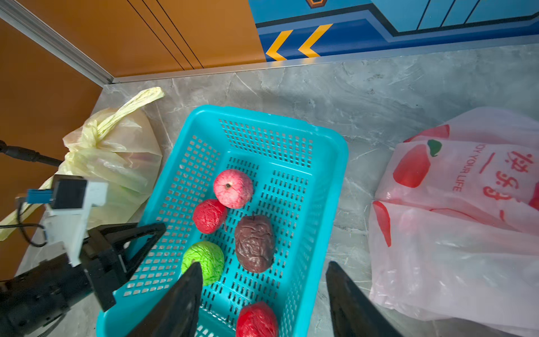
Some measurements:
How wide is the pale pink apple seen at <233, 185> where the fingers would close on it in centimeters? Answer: 6.7 centimetres
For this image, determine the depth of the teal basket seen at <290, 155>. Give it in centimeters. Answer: 33.6 centimetres
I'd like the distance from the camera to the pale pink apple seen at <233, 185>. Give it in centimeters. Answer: 32.2 centimetres
